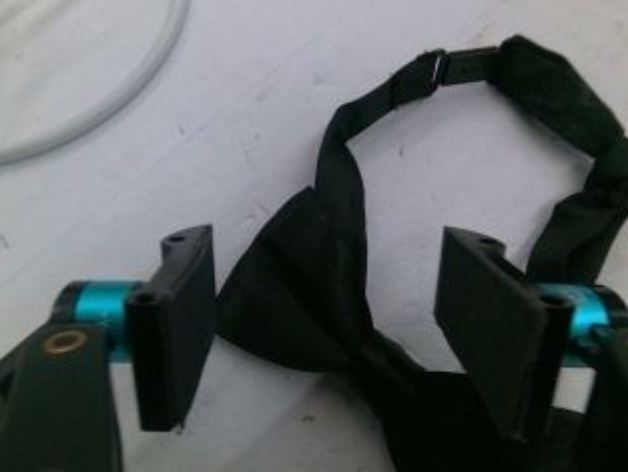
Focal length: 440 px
If you stretched a string from the surface at x=311, y=356 straight to the surface at x=416, y=356, how long would it be? In m, please. Just the number. -> 0.031
Please report the distance between the lens and the surface at x=570, y=139. In m, please. Just the number. -> 0.136
Work out how far the surface at x=416, y=356 is from the camera's viewpoint. In m, please. Just the number. -> 0.122
From the camera, how far is the surface at x=69, y=328? In m, please. Just the number. -> 0.064
Estimate the distance from the camera to the surface at x=311, y=356. In m, please. Just the number. -> 0.111
What's the depth to the surface at x=105, y=236? In m, please. Just the number. -> 0.132
Estimate how far from the lens the surface at x=303, y=151 is. In m, please. Just the number. -> 0.141
How far into the scene is the surface at x=494, y=197, counting from the camera? In m, please. Just the number. -> 0.136
